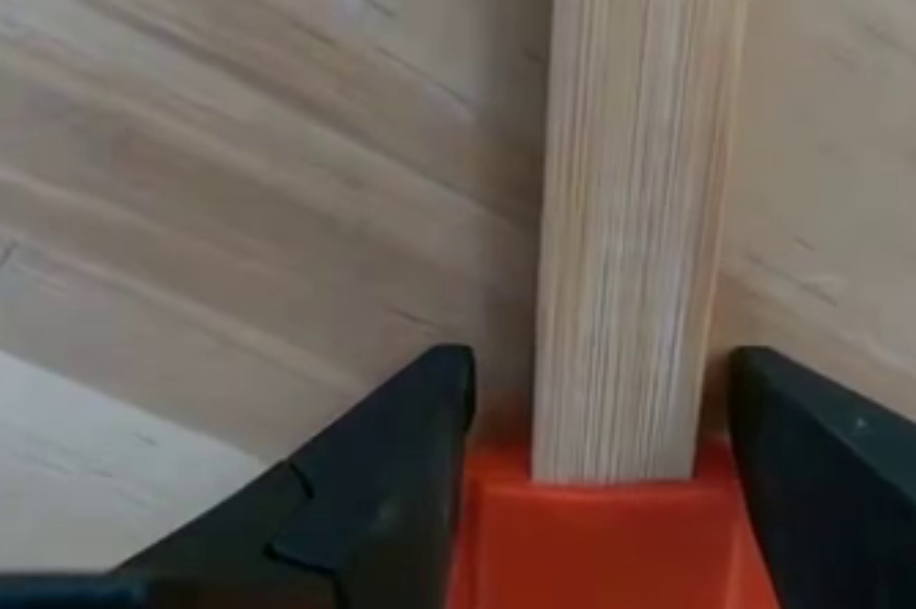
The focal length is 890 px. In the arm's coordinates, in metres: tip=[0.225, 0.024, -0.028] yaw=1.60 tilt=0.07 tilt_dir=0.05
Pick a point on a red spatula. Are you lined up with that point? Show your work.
Red spatula: at (623, 552)
Going straight down, the gripper lands at: (606, 376)
Offset right in the picture ~ 0.001 m
Offset up in the picture ~ -0.009 m
Picture right, in the arm's axes = (cos(yaw), sin(yaw)) = (cos(1.60), sin(1.60)) = (-0.029, 1.000)
Picture up, in the arm's axes = (-sin(yaw), cos(yaw)) = (-1.000, -0.029)
Move = offset right * picture right + offset up * picture up = 0.001 * (-0.029, 1.000) + (-0.009) * (-1.000, -0.029) = (0.009, 0.001) m
New position = tip + move = (0.225, 0.024) + (0.009, 0.001) = (0.234, 0.025) m
Length of the move = sqrt(0.009**2 + 0.001**2) = 0.009 m
Lined up (within 0.02 m)? 0.009 < 0.02, so yes
